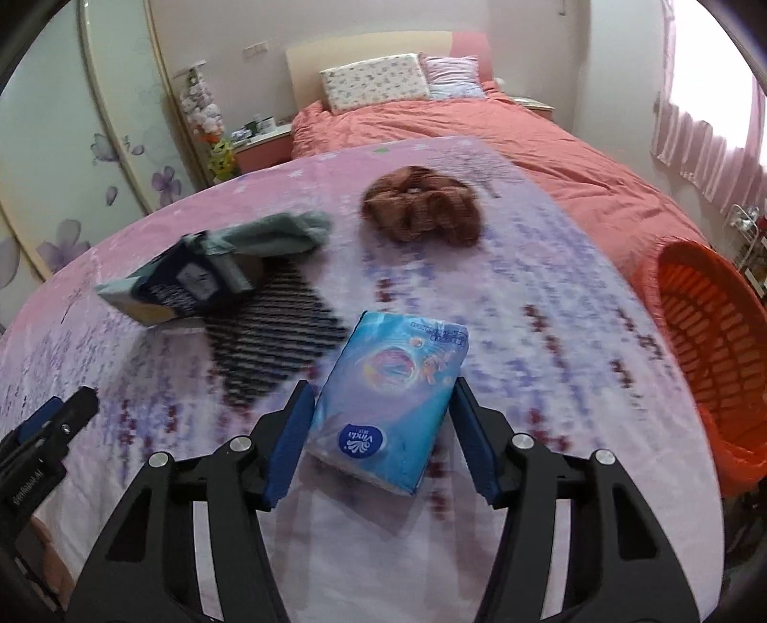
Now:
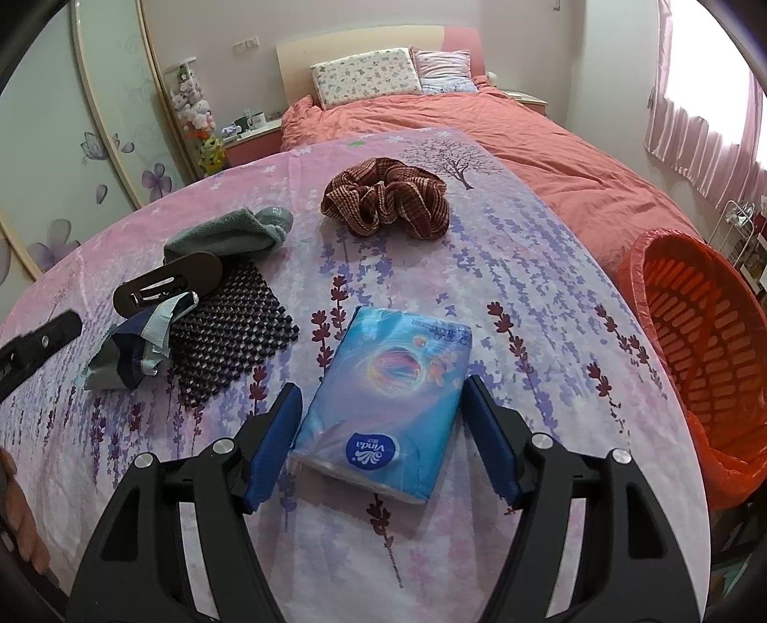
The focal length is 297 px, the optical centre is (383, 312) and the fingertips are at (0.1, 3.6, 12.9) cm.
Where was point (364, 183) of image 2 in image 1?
[402, 190]
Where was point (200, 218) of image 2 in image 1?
[229, 220]
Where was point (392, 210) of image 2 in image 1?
[432, 217]
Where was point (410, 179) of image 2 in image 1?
[446, 188]
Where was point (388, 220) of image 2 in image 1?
[428, 227]
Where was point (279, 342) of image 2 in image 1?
[328, 342]
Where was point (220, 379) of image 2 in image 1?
[270, 379]
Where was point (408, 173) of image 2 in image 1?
[443, 182]
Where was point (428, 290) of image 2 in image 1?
[470, 293]
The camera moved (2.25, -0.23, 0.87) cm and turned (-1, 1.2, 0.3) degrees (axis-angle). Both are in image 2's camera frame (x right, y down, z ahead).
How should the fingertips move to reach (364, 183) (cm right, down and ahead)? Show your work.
Match in image 1: (402, 190)
Lens distortion: too large to triangulate
Depth by eye ~ 20.0 cm
Right of the camera ~ -1.4 cm
Down from the camera ~ -9.4 cm
Offset = (right, down, depth) - fingertips = (-1.4, -9.4, 20.0) - (0.1, 3.6, 12.9) = (-1.5, -13.0, 7.1) cm
If I closed now, would that point be between the fingertips? no
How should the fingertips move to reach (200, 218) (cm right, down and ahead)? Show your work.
Match in image 1: (229, 220)
Lens distortion: too large to triangulate
Depth by eye ~ 25.2 cm
Right of the camera ~ -18.8 cm
Down from the camera ~ -9.7 cm
Offset = (right, down, depth) - fingertips = (-18.8, -9.7, 25.2) - (0.1, 3.6, 12.9) = (-18.9, -13.3, 12.3) cm
If I closed now, would that point be between the fingertips? no
